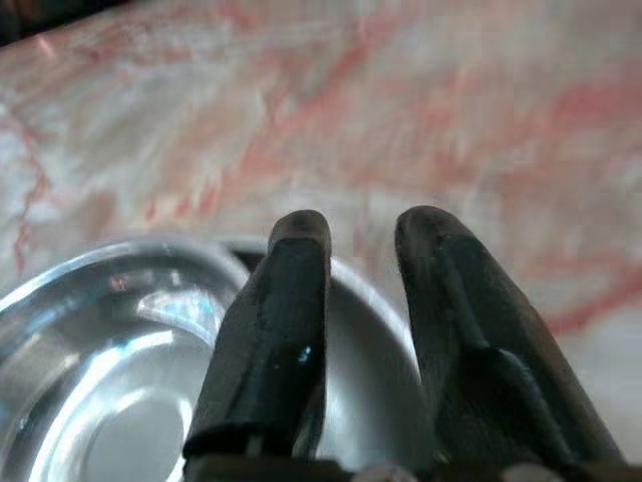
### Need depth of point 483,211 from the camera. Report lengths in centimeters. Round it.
20 cm, roughly.

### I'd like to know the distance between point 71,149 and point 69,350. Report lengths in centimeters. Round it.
It comes to 25 cm.

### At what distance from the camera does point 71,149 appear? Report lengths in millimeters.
Looks like 355 mm.

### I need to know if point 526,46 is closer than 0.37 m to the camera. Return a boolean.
true

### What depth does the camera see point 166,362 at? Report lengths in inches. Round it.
The camera is 7 in from point 166,362.

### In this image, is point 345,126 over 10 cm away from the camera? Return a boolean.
true

